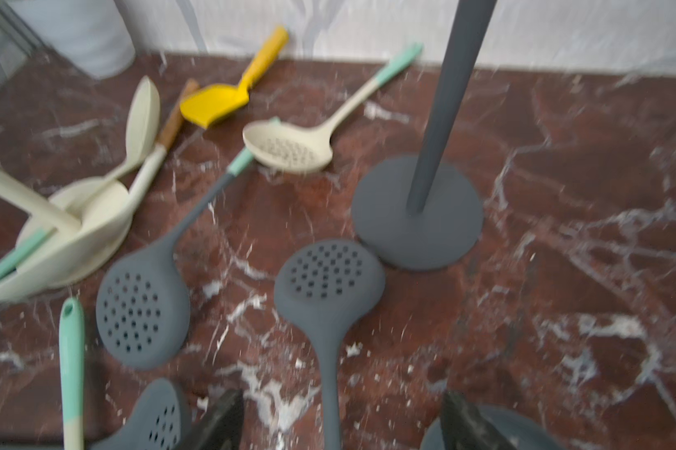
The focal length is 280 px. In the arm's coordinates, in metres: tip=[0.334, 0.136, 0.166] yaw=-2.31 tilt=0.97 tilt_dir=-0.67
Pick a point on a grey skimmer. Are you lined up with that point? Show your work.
Grey skimmer: pixel (330, 276)
Going straight down, the gripper lands at: (360, 405)
Error right in the image ≈ -0.021 m
Error up in the image ≈ 0.090 m
Image right, in the arm's axes = (cos(yaw), sin(yaw)) = (cos(-2.31), sin(-2.31)) = (-0.674, -0.739)
Image up, in the arm's axes = (-sin(yaw), cos(yaw)) = (0.739, -0.674)
Move = error right * image right + error up * image up = -0.021 * (-0.674, -0.739) + 0.090 * (0.739, -0.674) = (0.081, -0.045) m
Goal = tip + move = (0.334, 0.136) + (0.081, -0.045) = (0.415, 0.091) m
Length of the move = sqrt(0.081^2 + (-0.045)^2) = 0.093 m
Lined up (within 0.02 m)? 0.093 >= 0.02, so no
